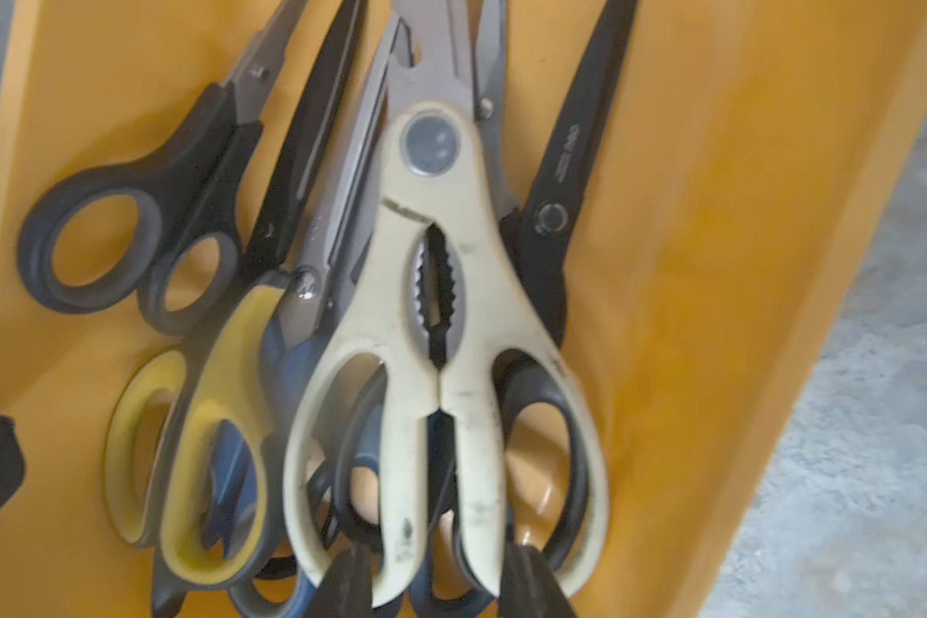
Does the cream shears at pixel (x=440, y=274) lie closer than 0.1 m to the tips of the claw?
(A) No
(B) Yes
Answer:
(B) Yes
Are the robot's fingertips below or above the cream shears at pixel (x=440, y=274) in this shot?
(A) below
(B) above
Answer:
(A) below
